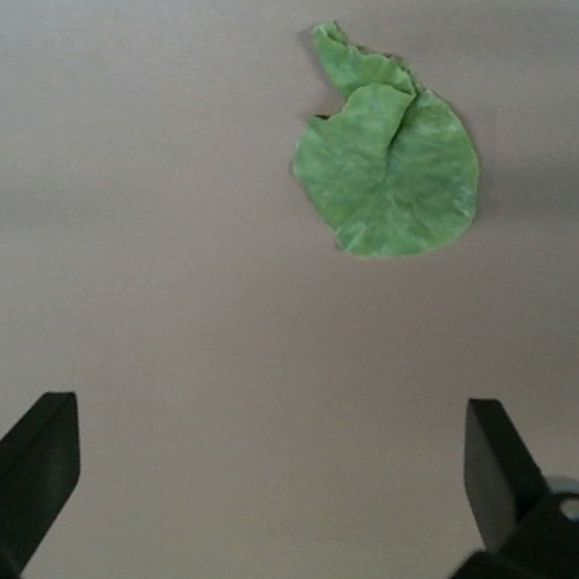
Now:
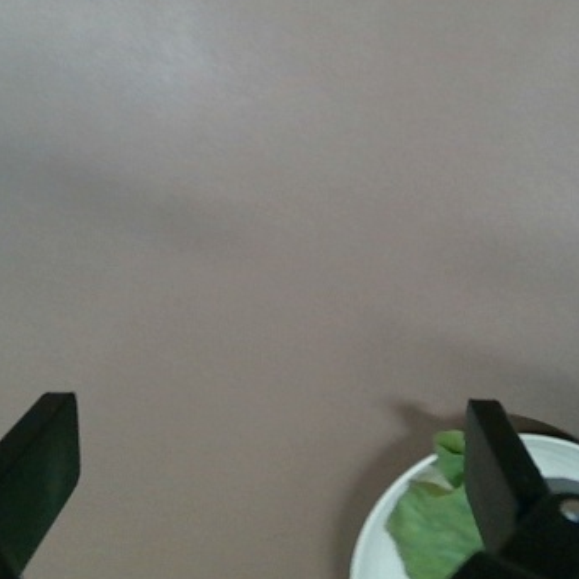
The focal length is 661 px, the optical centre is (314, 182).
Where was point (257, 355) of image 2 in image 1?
[573, 198]
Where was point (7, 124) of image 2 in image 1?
[234, 58]
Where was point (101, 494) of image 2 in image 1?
[451, 379]
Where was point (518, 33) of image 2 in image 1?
out of view
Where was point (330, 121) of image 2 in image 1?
out of view
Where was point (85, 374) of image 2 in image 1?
[403, 278]
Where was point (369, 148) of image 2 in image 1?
out of view
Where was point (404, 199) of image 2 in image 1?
out of view
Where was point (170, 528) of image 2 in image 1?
[527, 384]
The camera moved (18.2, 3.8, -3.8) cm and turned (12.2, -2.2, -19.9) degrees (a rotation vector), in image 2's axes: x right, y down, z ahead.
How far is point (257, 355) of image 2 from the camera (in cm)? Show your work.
Same point in image 1: (573, 198)
Lens distortion: small
Corrected for the turn = (573, 198) rotated by (-12.2, 2.2, 19.9) degrees = (567, 439)
Disparity in x = 567 - 257 = 310 px
Pixels from centre = 567 - 314 = 253 px
Depth = (focal length * move right - pixels from centre * move ahead) / disparity = (661 * 18.2 - 253 * (-3.8)) / 310 = (12030.2 - (-961.4)) / 310 = 12991.6 / 310 = 41.9 cm
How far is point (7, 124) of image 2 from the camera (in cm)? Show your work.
Same point in image 1: (234, 58)
Lens distortion: small
Corrected for the turn = (234, 58) rotated by (-12.2, 2.2, 19.9) degrees = (283, 183)
Disparity in x = 283 - 7 = 276 px
Pixels from centre = 283 - 314 = -31 px
Depth = (focal length * move right - pixels from centre * move ahead) / disparity = (661 * 18.2 - (-31) * (-3.8)) / 276 = (12030.2 - 117.8) / 276 = 11912.4 / 276 = 43.2 cm
